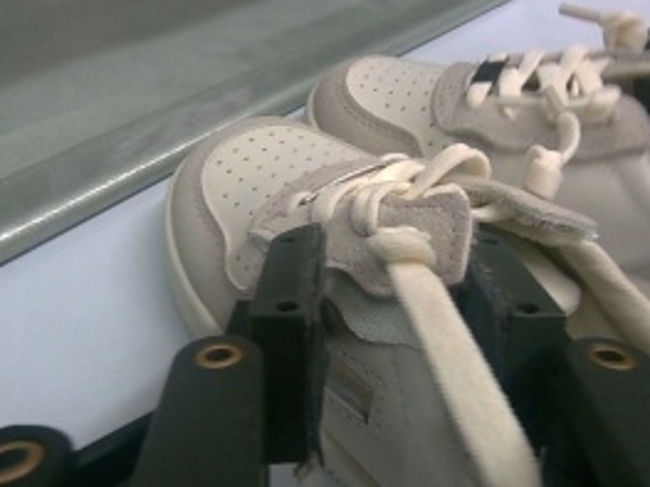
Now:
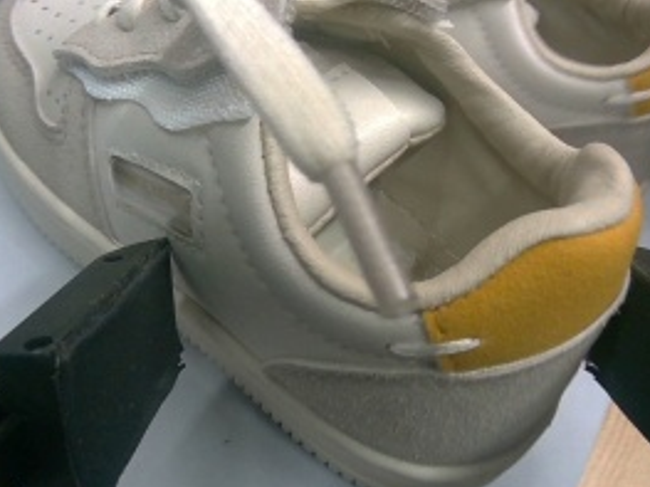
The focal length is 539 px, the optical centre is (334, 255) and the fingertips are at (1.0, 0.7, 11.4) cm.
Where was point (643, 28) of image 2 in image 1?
out of view
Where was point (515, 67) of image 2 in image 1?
out of view
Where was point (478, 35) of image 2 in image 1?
[615, 184]
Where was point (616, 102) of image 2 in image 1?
out of view
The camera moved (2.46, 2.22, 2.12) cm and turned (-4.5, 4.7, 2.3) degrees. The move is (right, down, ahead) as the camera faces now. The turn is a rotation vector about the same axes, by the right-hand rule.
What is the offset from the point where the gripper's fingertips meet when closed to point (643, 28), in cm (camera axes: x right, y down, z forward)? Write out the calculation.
Same point in image 1: out of view, so can't triangulate
Estimated depth ≈ 14.0 cm
Right of the camera = (x − centre x) × depth ÷ focal length = (643 − 334) × 14.0 ÷ 539 = 8.0 cm
Down from the camera = (y − centre y) × depth ÷ focal length = (28 − 255) × 14.0 ÷ 539 = -5.9 cm
Offset = (right, down, depth) − fingertips = (8.0, -5.9, 14.0) − (1.0, 0.7, 11.4) = (7.0, -6.6, 2.6) cm
Would the fingertips close on that exact spot? no
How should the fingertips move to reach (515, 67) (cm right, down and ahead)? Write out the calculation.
Same point in image 1: out of view, so can't triangulate
Estimated depth ≈ 11.8 cm
Right of the camera = (x − centre x) × depth ÷ focal length = (515 − 334) × 11.8 ÷ 539 = 4.0 cm
Down from the camera = (y − centre y) × depth ÷ focal length = (67 − 255) × 11.8 ÷ 539 = -4.1 cm
Offset = (right, down, depth) − fingertips = (4.0, -4.1, 11.8) − (1.0, 0.7, 11.4) = (3.0, -4.8, 0.4) cm
Would the fingertips close on that exact spot? no
